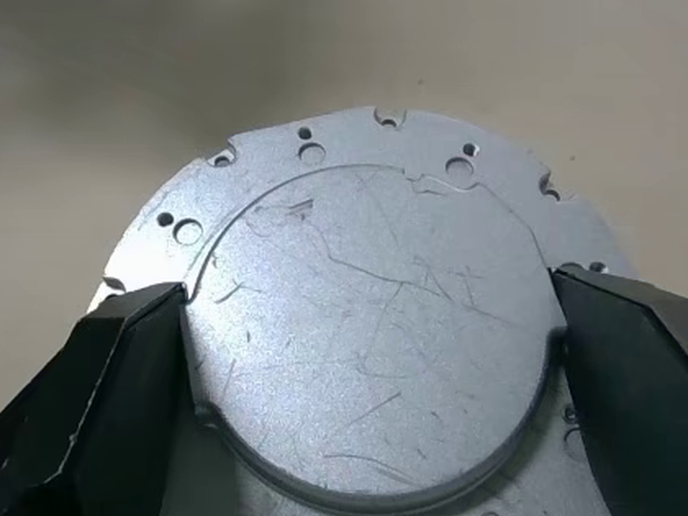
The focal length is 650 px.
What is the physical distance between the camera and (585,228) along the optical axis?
107 millimetres

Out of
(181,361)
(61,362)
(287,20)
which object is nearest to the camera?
(61,362)

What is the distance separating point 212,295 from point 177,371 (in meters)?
0.012

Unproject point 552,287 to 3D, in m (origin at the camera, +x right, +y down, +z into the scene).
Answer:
(0.031, 0.004, 0.100)

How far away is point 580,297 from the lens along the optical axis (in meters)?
0.093

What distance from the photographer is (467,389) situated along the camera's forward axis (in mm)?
92

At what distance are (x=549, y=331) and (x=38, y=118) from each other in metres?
0.131

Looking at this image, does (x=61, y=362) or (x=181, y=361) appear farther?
(x=181, y=361)

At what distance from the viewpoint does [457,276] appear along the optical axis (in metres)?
0.099

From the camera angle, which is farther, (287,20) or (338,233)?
(287,20)

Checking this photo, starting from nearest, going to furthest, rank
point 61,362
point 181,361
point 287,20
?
1. point 61,362
2. point 181,361
3. point 287,20

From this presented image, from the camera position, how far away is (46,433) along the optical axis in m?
0.063

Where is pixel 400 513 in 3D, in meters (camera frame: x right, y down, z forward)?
(0.007, 0.033, 0.087)

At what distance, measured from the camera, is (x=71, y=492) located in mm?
61

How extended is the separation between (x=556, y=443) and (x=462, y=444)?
0.047ft

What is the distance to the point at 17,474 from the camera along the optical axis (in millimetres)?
59

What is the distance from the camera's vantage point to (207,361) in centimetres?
9.3

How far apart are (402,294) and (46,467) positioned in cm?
5.5

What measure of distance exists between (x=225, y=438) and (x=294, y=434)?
10mm

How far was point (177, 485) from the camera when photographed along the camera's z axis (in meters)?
0.089

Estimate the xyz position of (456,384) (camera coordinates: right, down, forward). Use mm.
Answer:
(16, 17, 92)

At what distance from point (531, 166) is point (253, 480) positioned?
0.218ft

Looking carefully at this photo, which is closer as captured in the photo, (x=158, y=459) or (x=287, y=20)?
(x=158, y=459)
